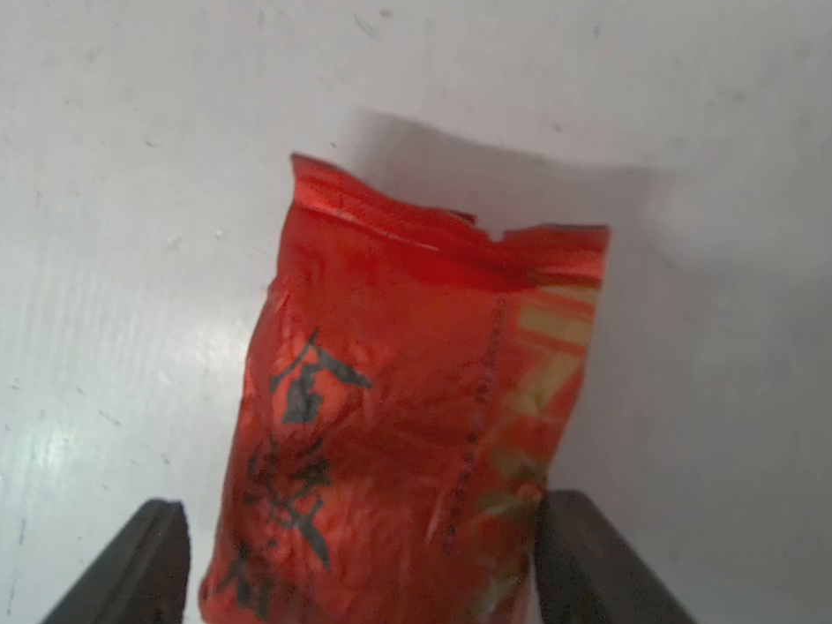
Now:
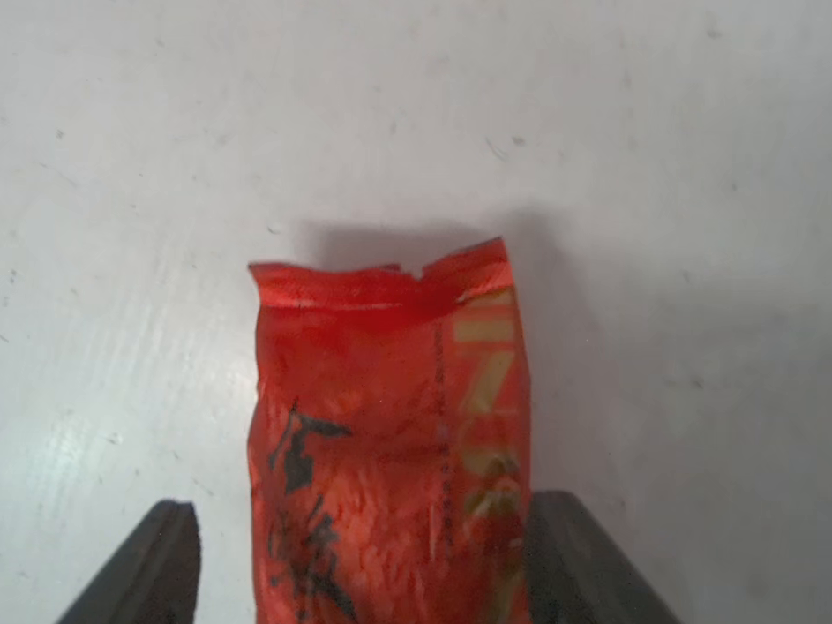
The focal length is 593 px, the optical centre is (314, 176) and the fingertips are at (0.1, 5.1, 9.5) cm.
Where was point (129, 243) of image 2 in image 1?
[8, 179]
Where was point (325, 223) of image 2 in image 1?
[202, 129]
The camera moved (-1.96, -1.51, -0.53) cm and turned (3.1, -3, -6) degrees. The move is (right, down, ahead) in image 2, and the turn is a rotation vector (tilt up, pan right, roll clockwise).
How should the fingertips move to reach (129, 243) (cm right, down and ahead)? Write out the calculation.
In image 1: (8, 179)
Lens distortion: small
Without the rotation = (8, 179) rotated by (-3.1, 3, 6) degrees = (46, 181)
Disparity in x = 46 - 129 = -83 px
Pixels from centre = 46 - 314 = -268 px
Depth = (focal length * move right - pixels from centre * move ahead) / disparity = (593 * (-1.96) - (-268) * (-0.53)) / (-83) = (-1162.28 - 142.04) / (-83) = -1304.32 / (-83) = 15.7 cm
Right of the camera = (x - centre x) * depth / focal length = (129 - 314) * 15.7 / 593 = -4.9 cm
Down from the camera = (y - centre y) * depth / focal length = (243 - 176) * 15.7 / 593 = 1.8 cm
Offset = (right, down, depth) - fingertips = (-4.9, 1.8, 15.7) - (0.1, 5.1, 9.5) = (-5.0, -3.3, 6.2) cm
Between the fingers? no
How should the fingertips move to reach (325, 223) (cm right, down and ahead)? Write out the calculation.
In image 1: (202, 129)
Lens distortion: small
Without the rotation = (202, 129) rotated by (-3.1, 3, 6) degrees = (238, 152)
Disparity in x = 238 - 325 = -87 px
Pixels from centre = 238 - 314 = -76 px
Depth = (focal length * move right - pixels from centre * move ahead) / disparity = (593 * (-1.96) - (-76) * (-0.53)) / (-87) = (-1162.28 - 40.28) / (-87) = -1202.56 / (-87) = 13.8 cm
Right of the camera = (x - centre x) * depth / focal length = (325 - 314) * 13.8 / 593 = 0.3 cm
Down from the camera = (y - centre y) * depth / focal length = (223 - 176) * 13.8 / 593 = 1.1 cm
Offset = (right, down, depth) - fingertips = (0.3, 1.1, 13.8) - (0.1, 5.1, 9.5) = (0.2, -4.0, 4.3) cm
Between the fingers? no
